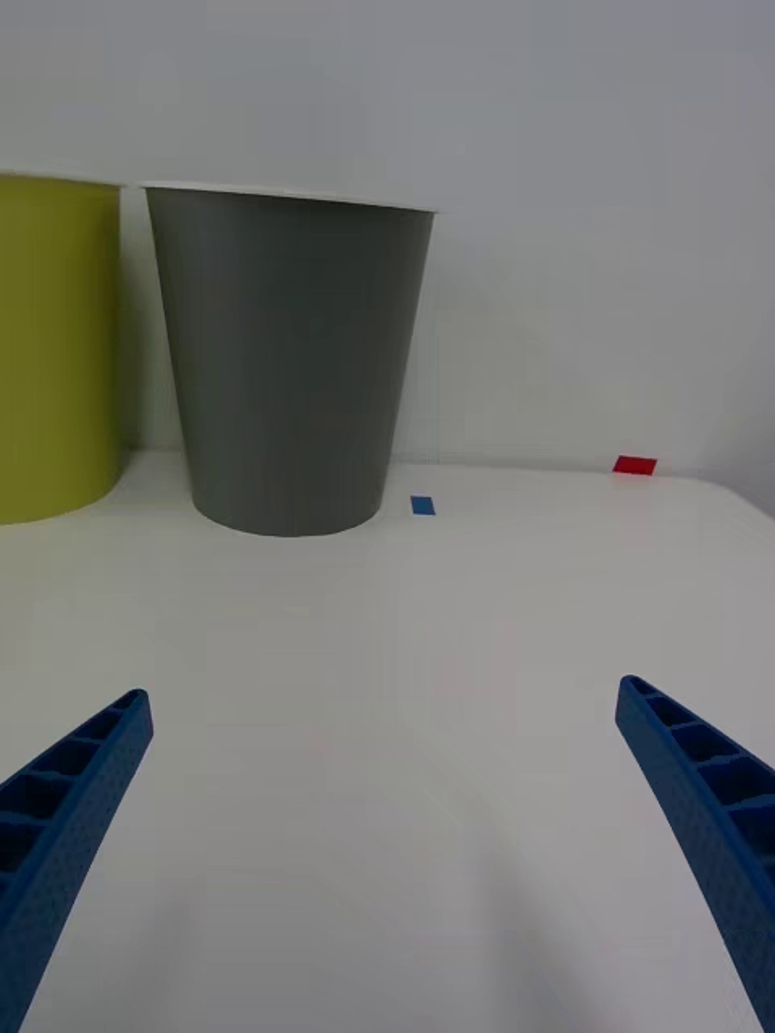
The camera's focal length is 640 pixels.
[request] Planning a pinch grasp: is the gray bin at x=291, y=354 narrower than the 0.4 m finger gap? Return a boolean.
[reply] true
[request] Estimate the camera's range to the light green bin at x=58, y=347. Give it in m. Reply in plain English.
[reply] Relative to the camera, the light green bin at x=58, y=347 sits at a depth of 0.418 m.
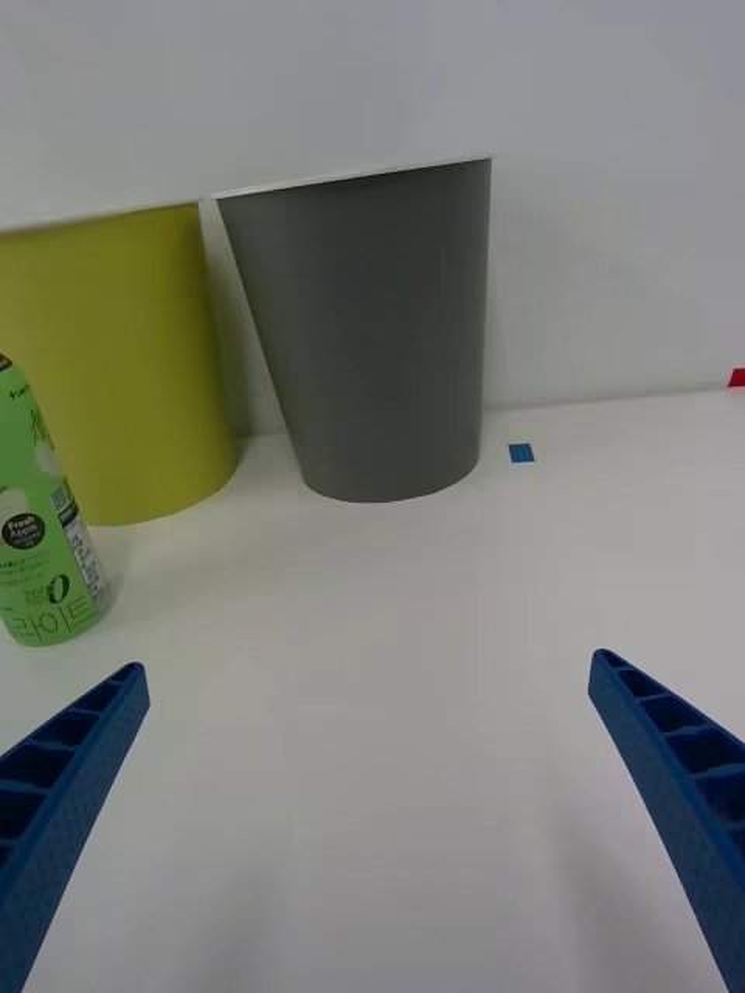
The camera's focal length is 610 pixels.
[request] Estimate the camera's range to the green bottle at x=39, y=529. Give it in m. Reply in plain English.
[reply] Relative to the camera, the green bottle at x=39, y=529 sits at a depth of 0.336 m.
